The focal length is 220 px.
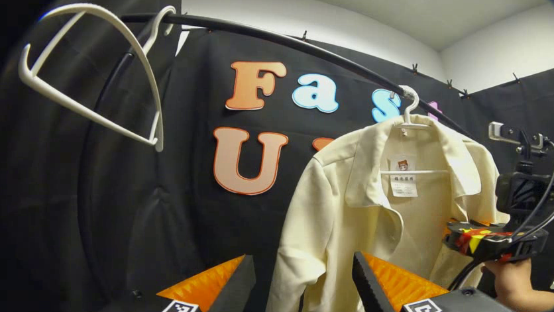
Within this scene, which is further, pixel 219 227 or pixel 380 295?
pixel 219 227

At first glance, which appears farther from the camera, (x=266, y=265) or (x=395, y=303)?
(x=266, y=265)

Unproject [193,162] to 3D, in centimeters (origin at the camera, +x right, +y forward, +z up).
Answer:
(-36.6, 88.1, -3.1)

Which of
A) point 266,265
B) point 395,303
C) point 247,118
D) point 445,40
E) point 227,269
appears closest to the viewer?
point 395,303

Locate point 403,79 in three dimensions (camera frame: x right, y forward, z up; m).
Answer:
(0.737, 1.028, 0.531)

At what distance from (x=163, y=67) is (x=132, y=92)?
30.1 centimetres

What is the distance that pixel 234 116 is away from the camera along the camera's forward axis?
0.93m

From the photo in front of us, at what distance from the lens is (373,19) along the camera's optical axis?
163.1 cm

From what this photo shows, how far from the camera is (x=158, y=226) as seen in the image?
2.347 ft

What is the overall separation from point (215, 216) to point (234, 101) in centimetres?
58.8

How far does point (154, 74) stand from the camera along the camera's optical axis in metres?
0.80

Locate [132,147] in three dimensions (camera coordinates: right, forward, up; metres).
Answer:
(-0.573, 0.697, 0.042)

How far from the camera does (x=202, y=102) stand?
941 mm

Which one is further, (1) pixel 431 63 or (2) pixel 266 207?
(1) pixel 431 63

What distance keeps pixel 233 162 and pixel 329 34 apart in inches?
56.60

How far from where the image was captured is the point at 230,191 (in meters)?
0.84

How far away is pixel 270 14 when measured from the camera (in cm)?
137.4

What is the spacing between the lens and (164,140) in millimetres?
865

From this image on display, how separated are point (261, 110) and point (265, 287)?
87.7cm

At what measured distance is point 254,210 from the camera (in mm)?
821

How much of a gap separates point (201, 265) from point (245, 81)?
986mm

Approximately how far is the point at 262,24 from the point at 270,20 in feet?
0.34

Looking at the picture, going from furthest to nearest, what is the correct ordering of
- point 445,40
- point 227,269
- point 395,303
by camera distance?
point 445,40, point 227,269, point 395,303
